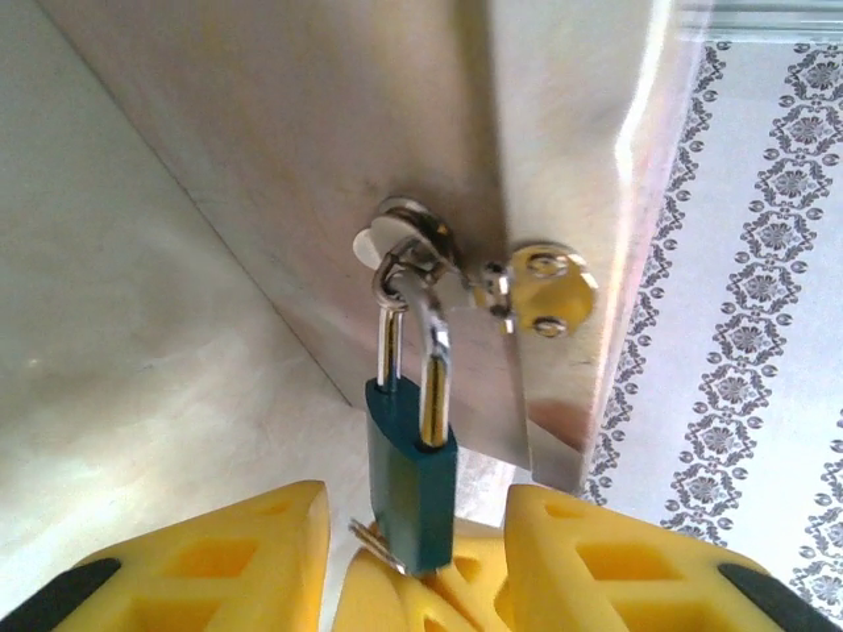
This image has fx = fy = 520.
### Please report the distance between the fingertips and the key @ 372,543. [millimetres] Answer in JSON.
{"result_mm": 14}

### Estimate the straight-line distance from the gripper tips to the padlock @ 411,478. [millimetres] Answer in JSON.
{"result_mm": 15}

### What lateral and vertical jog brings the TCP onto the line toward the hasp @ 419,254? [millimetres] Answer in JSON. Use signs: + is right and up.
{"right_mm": 0, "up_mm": 48}

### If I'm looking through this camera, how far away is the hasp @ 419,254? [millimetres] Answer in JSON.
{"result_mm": 74}

